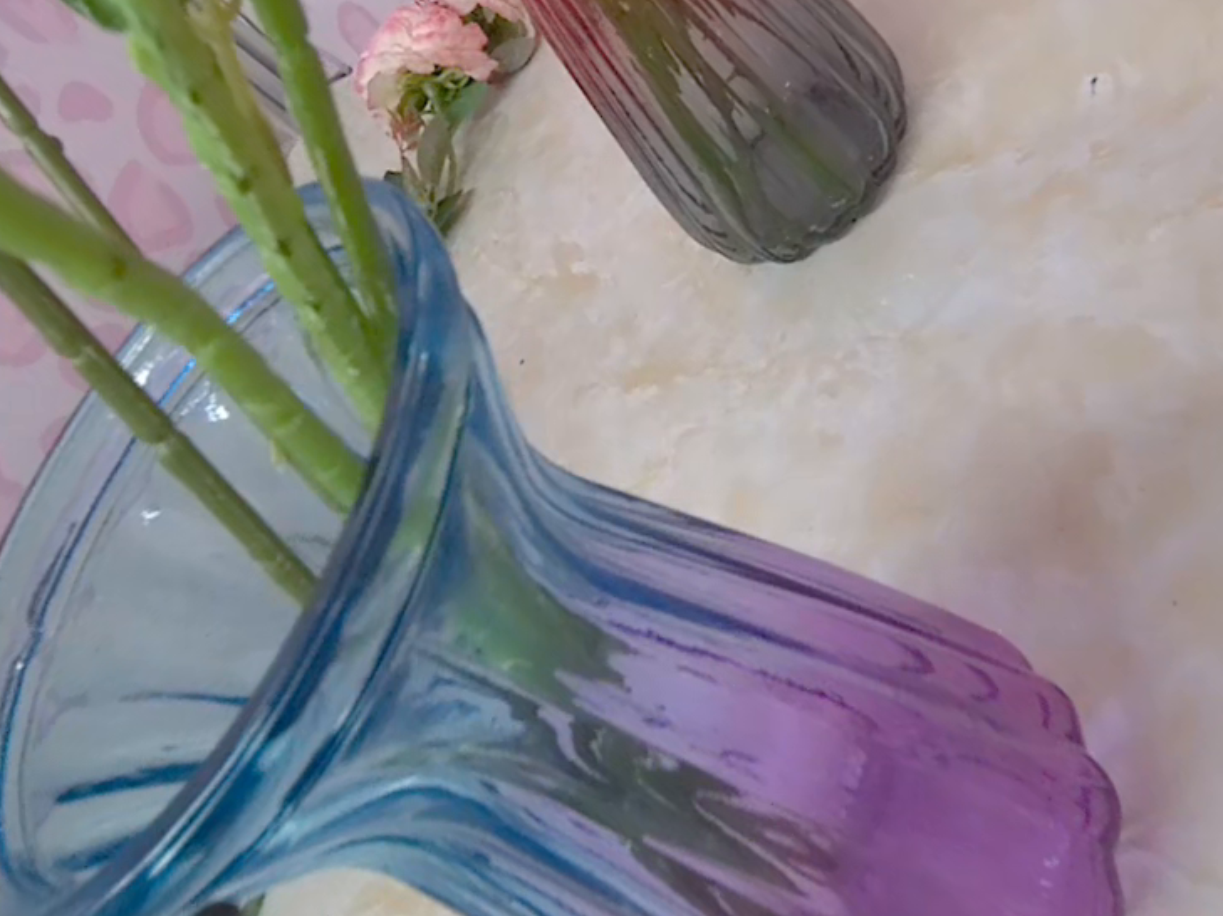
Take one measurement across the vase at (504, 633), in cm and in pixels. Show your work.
True size ≈ 21.3 cm
Opposite edges: (1, 547), (1079, 732)
Size in the image = √((1079 − 1)² + (732 − 547)²) = 1094 px
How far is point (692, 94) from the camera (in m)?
0.39
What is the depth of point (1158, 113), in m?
0.36
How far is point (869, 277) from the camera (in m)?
0.41
